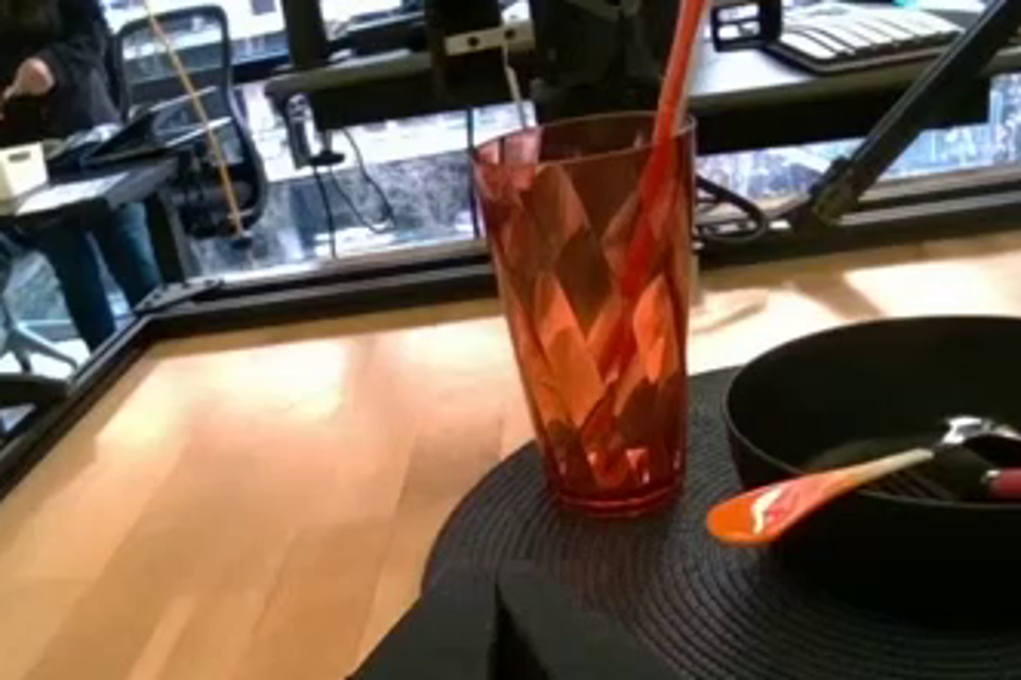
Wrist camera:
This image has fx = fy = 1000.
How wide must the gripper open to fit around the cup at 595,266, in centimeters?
7.7 cm
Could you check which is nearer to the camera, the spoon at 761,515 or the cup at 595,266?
The spoon
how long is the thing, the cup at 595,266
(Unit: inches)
7.0 in
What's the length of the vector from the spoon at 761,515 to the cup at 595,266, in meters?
0.136 m
